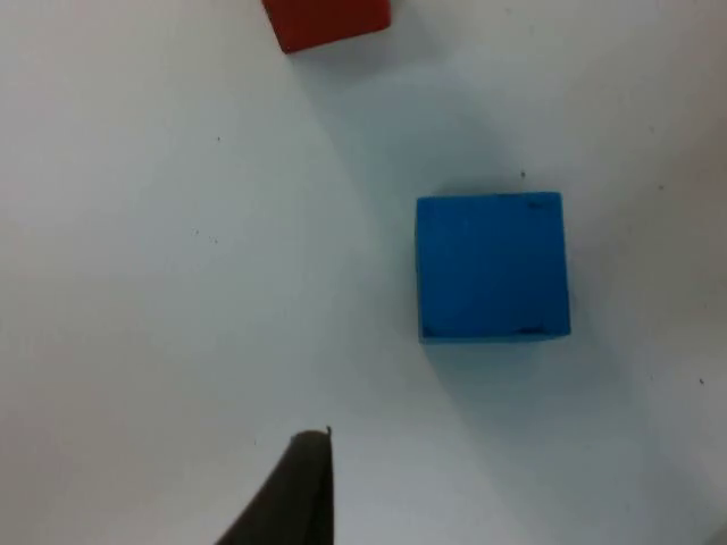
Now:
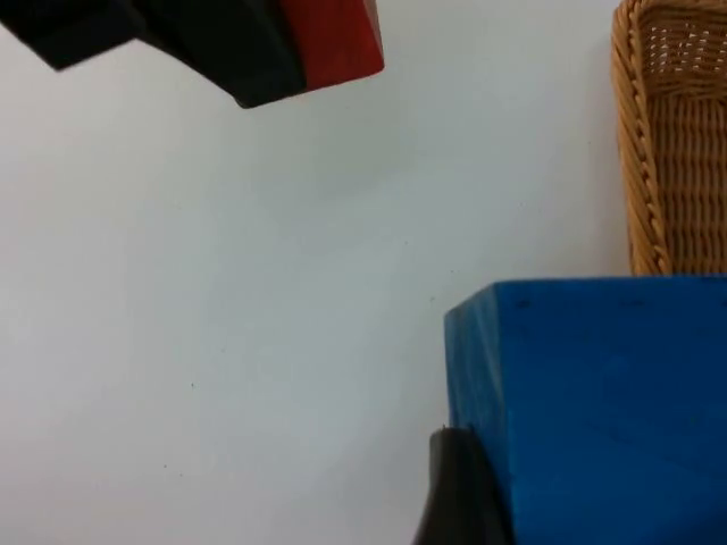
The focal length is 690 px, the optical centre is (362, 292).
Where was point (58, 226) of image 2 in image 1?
out of view
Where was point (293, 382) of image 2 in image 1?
[338, 126]
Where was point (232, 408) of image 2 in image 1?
[267, 160]
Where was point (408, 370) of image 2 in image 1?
[481, 104]
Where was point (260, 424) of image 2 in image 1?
[301, 178]
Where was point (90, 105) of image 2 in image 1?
out of view
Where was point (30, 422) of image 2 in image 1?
[40, 185]
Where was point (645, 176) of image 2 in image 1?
out of view
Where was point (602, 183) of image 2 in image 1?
out of view
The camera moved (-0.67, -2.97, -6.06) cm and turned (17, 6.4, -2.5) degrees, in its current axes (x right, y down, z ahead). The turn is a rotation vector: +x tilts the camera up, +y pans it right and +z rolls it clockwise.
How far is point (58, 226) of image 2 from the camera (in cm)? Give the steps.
Match in image 1: out of view, so can't triangulate
Estimated depth ≈ 38.5 cm
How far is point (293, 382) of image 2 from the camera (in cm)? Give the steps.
Match in image 1: (338, 126)
Lens distortion: small
Corrected for the turn = (338, 126) rotated by (-17, -6.4, 2.5) degrees = (264, 331)
Disparity in y = 331 - 382 = -51 px
Pixels from centre = 331 - 292 = 39 px
Depth = (focal length · move down - pixels from centre · move ahead) / disparity = (690 · (-2.97) - 39 · (-6.06)) / (-51) = (-2049.3 - (-236.34)) / (-51) = -1812.96 / (-51) = 35.5 cm
